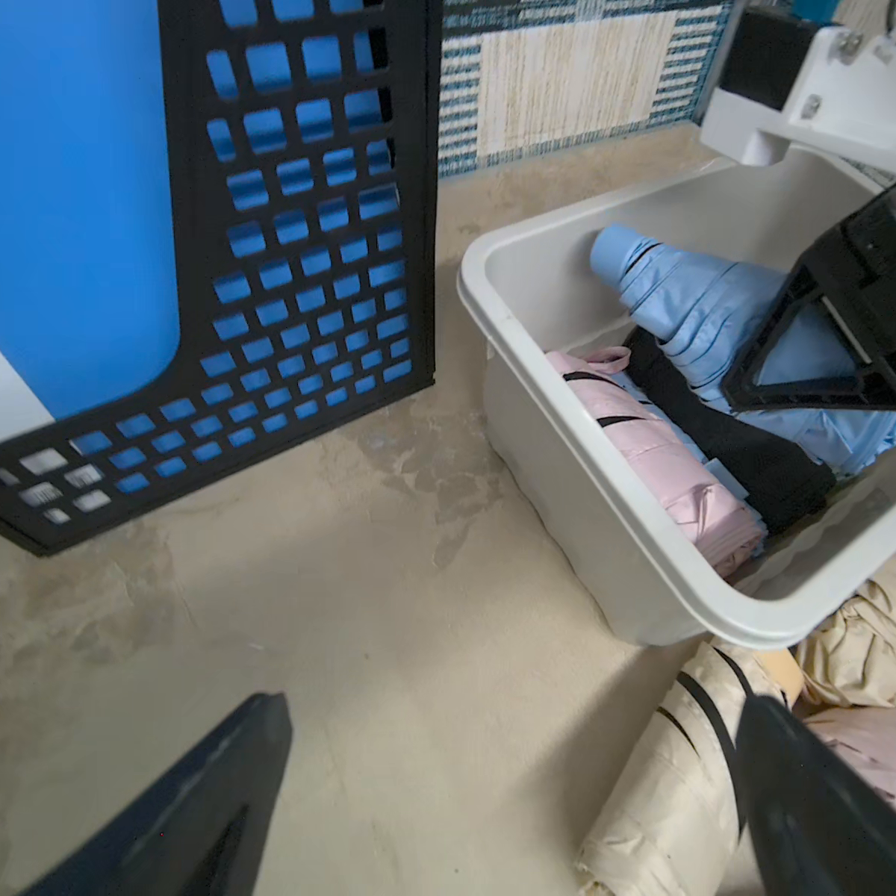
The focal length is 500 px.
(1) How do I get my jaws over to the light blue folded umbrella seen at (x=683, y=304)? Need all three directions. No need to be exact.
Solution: right by 86 mm, up by 27 mm and forward by 197 mm
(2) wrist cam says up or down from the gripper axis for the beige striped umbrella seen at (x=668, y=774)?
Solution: down
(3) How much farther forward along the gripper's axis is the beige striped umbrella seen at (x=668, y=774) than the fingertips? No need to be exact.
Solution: approx. 73 mm
